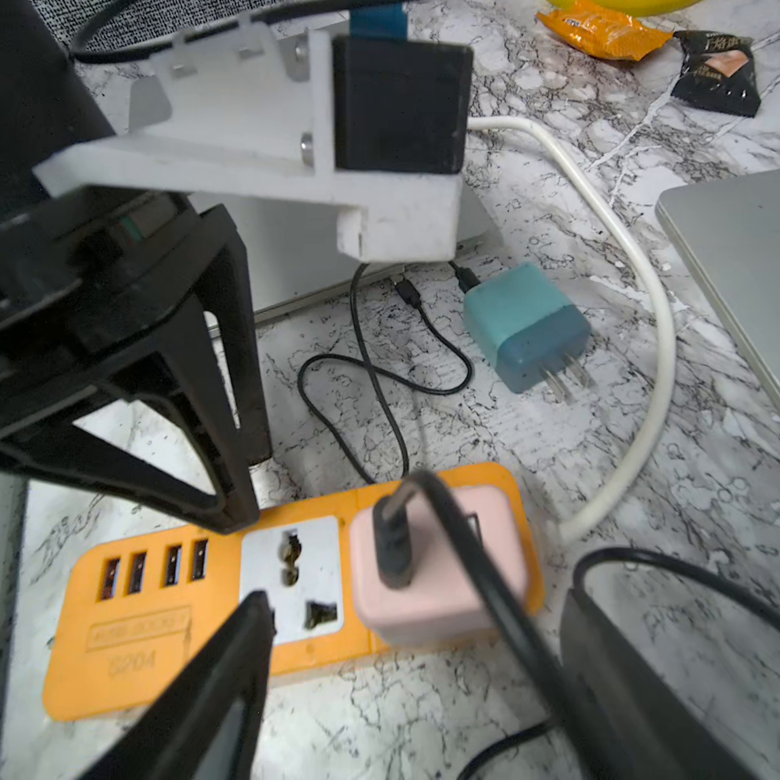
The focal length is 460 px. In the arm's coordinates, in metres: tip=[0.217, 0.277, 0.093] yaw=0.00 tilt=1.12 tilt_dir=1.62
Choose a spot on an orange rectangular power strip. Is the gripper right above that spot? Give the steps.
Orange rectangular power strip: at (155, 591)
Where the gripper would land: (424, 628)
Gap right in the image ≈ -0.095 m
Gap up in the image ≈ 0.017 m
Image right, in the arm's axes = (cos(yaw), sin(yaw)) = (cos(0.00), sin(0.00)) = (1.000, 0.000)
Image up, in the arm's axes = (-sin(yaw), cos(yaw)) = (0.000, 1.000)
Move = gap right × image right + gap up × image up = -0.095 × (1.000, 0.000) + 0.017 × (0.000, 1.000) = (-0.095, 0.017) m
Target = tip + move = (0.217, 0.277) + (-0.095, 0.017) = (0.122, 0.294) m
Distance to move = √((-0.095)² + 0.017²) = 0.097 m
Lined up (within 0.02 m)? 0.097 ≥ 0.02, so no
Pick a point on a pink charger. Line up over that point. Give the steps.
Pink charger: at (422, 614)
Where the gripper would land: (424, 628)
Gap right in the image ≈ -0.001 m
Gap up in the image ≈ 0.002 m
Image right, in the arm's axes = (cos(yaw), sin(yaw)) = (cos(0.00), sin(0.00)) = (1.000, 0.000)
Image up, in the arm's axes = (-sin(yaw), cos(yaw)) = (0.000, 1.000)
Move = gap right × image right + gap up × image up = -0.001 × (1.000, 0.000) + 0.002 × (0.000, 1.000) = (-0.001, 0.002) m
Target = tip + move = (0.217, 0.277) + (-0.001, 0.002) = (0.216, 0.279) m
Distance to move = √((-0.001)² + 0.002²) = 0.002 m
Lined up before moving (within 0.02 m)? 0.002 < 0.02, so yes
